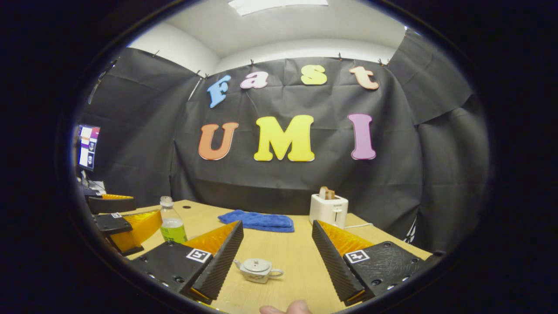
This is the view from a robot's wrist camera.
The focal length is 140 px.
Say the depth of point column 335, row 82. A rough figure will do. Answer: About 79 centimeters.
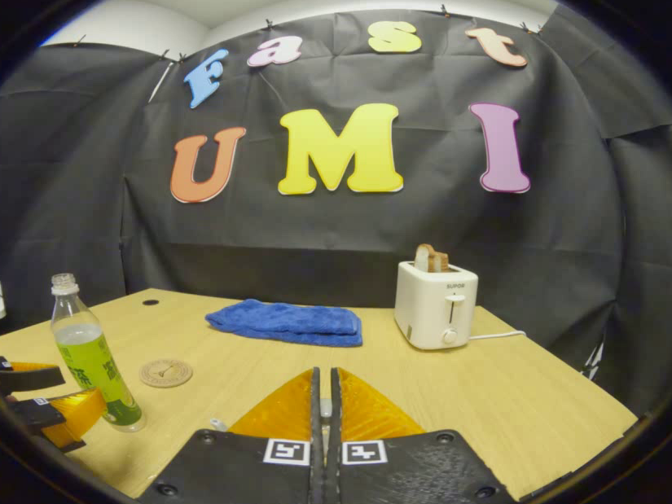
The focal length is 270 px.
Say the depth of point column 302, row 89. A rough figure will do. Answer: About 70 centimeters.
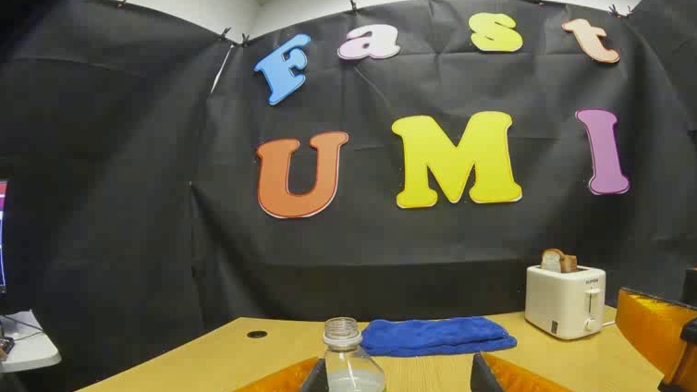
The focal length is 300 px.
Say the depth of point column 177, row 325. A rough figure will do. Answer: About 71 centimeters.
